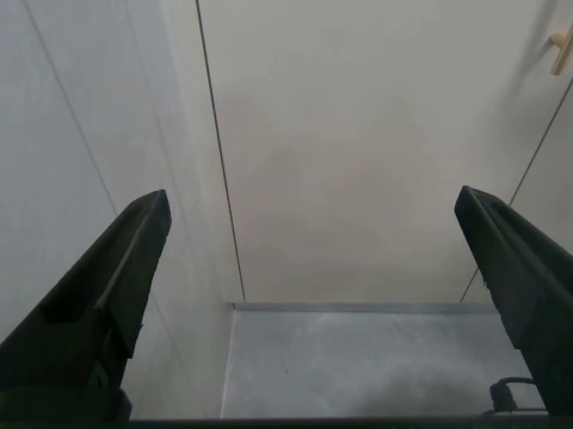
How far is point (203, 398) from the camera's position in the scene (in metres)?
0.559

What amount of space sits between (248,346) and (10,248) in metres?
0.628

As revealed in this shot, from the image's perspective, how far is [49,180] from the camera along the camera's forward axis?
0.669ft

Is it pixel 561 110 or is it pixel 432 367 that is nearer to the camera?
pixel 561 110

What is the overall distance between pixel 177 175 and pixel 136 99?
126 mm

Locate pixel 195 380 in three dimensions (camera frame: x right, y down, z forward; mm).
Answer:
(-122, 223, 515)

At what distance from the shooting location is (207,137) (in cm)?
49.4

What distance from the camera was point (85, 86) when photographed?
23.6cm

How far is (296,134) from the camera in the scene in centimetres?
49.1

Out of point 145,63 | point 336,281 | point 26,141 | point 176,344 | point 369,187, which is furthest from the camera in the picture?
point 336,281

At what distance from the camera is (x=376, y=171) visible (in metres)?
0.530

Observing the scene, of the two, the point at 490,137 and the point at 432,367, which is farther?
the point at 432,367

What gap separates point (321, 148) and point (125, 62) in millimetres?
270

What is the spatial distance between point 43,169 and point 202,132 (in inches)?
11.96

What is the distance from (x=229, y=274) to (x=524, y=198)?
0.482 metres

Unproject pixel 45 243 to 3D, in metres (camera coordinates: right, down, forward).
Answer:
(-0.125, 0.015, 0.201)

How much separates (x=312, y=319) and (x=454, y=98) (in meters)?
0.510

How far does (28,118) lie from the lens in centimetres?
18.7

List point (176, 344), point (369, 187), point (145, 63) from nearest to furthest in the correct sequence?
point (145, 63), point (176, 344), point (369, 187)

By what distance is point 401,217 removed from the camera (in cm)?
59.2

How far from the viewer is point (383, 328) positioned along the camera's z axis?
784mm

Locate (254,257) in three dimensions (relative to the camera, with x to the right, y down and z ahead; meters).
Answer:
(-0.053, 0.073, 0.657)

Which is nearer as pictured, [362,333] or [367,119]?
[367,119]
